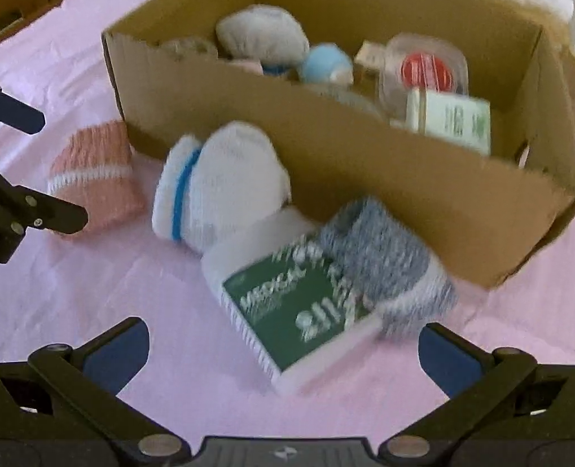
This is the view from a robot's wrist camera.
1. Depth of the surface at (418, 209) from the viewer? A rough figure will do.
about 22 cm
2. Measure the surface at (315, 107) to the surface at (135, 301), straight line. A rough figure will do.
about 15 cm
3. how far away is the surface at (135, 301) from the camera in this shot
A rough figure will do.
about 24 cm
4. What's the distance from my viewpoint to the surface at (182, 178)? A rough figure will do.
about 22 cm
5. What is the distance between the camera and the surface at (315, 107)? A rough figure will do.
about 20 cm
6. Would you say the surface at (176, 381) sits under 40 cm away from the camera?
yes
